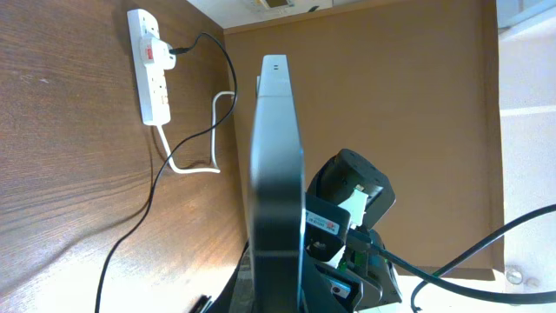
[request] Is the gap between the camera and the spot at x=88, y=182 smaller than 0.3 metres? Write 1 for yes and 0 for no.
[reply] 0
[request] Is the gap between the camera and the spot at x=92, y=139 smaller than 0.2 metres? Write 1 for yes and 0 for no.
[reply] 0
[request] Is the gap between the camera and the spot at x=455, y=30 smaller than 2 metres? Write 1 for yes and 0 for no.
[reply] 1
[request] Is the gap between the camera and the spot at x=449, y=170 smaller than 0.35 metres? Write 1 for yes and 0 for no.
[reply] 0
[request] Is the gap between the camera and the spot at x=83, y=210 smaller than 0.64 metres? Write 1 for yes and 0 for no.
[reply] 1
